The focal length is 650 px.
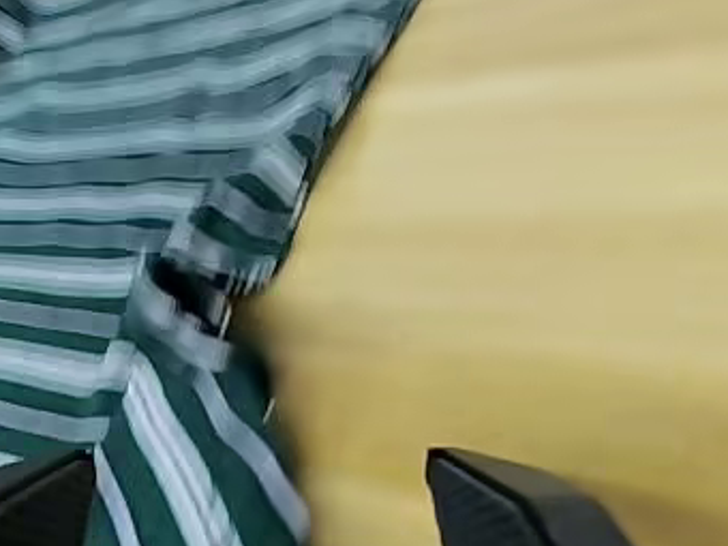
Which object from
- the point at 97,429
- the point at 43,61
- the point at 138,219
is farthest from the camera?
the point at 43,61

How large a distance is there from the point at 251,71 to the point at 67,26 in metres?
0.17

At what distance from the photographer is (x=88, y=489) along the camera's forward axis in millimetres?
89

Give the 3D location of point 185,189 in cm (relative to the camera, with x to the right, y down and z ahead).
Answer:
(-6.0, -2.8, 22.3)

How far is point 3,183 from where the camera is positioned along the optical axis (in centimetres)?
27.4

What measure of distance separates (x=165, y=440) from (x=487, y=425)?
0.07 m

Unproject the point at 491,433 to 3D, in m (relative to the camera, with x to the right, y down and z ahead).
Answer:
(0.025, 0.032, 0.131)

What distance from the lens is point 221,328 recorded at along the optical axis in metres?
0.17

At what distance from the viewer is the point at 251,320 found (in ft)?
0.57

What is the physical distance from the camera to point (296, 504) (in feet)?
0.43

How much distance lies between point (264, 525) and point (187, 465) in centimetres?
2.5

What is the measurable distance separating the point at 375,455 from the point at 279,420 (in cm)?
2.7

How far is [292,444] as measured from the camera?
14.4 centimetres

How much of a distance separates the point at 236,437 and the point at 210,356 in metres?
0.03

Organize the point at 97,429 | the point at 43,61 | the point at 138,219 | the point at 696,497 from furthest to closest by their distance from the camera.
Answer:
1. the point at 43,61
2. the point at 138,219
3. the point at 97,429
4. the point at 696,497

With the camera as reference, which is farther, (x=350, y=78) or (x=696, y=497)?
(x=350, y=78)

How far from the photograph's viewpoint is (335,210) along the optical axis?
19.2cm

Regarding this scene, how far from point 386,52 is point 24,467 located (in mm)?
191

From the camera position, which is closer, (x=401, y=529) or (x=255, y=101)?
(x=401, y=529)

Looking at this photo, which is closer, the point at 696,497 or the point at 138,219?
the point at 696,497

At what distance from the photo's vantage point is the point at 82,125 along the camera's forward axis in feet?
0.93

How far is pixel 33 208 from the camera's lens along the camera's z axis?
0.824 feet

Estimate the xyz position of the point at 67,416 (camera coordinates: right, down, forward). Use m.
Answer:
(-0.083, 0.039, 0.171)
